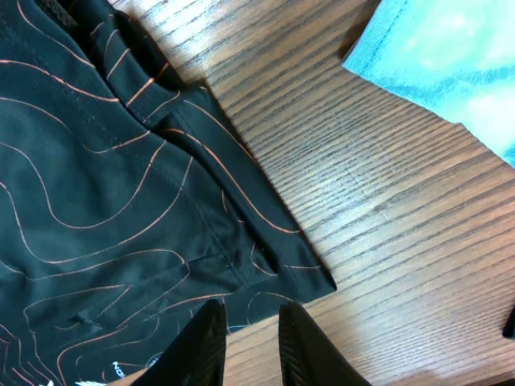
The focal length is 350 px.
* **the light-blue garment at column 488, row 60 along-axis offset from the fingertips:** 0.08 m
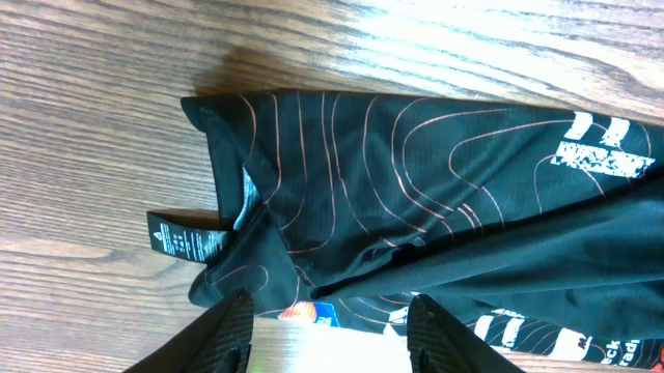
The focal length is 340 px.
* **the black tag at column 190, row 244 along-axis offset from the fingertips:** 0.09 m
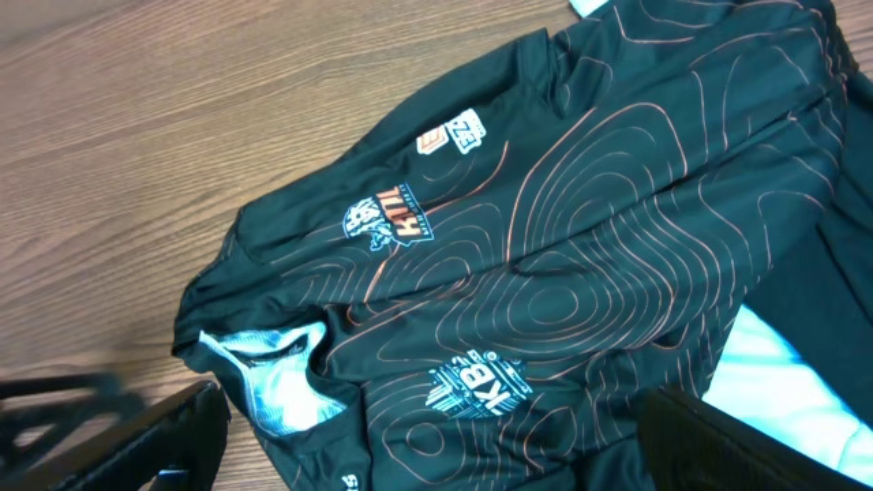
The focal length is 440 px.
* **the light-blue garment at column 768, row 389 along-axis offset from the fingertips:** 0.14 m
